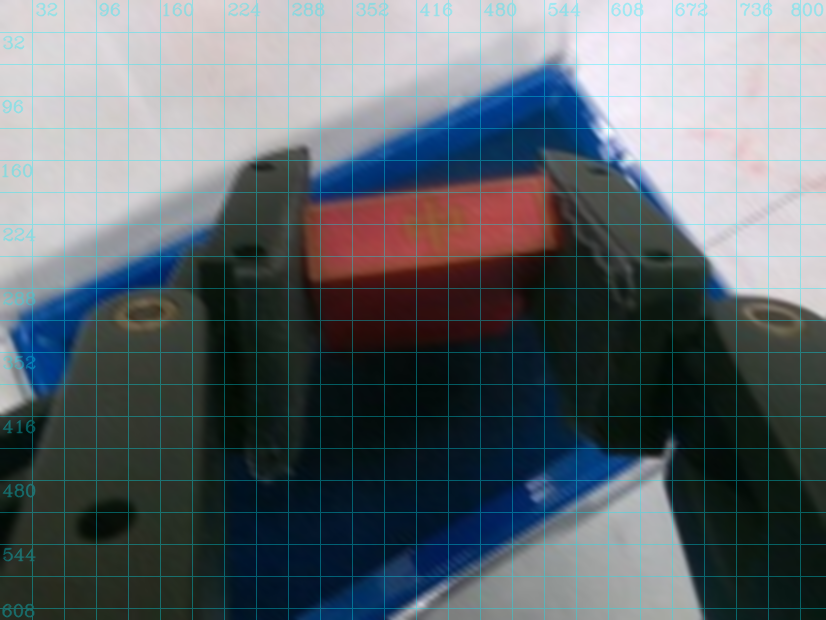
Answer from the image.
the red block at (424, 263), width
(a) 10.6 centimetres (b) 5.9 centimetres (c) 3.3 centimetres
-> (c)
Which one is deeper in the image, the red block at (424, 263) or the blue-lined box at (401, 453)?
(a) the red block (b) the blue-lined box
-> (b)
